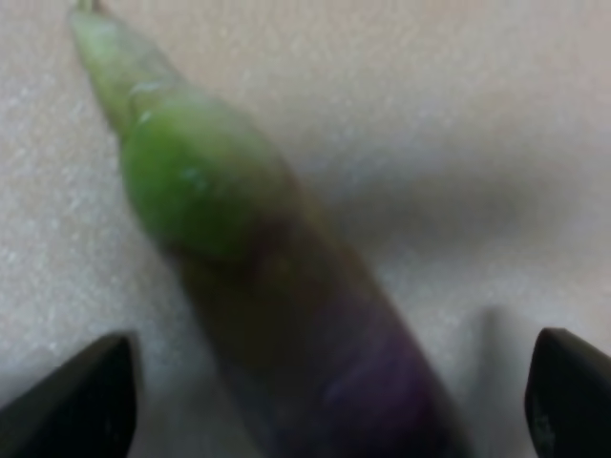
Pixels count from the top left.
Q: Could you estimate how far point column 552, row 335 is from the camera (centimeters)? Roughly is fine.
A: Approximately 11 cm
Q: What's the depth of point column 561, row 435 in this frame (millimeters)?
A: Approximately 110 mm
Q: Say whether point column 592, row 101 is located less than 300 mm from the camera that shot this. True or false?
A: True
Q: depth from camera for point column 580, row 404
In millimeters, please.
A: Approximately 103 mm
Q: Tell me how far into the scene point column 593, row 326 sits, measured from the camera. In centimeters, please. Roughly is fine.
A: Approximately 15 cm
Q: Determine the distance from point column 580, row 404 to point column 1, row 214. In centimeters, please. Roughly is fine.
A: Approximately 12 cm
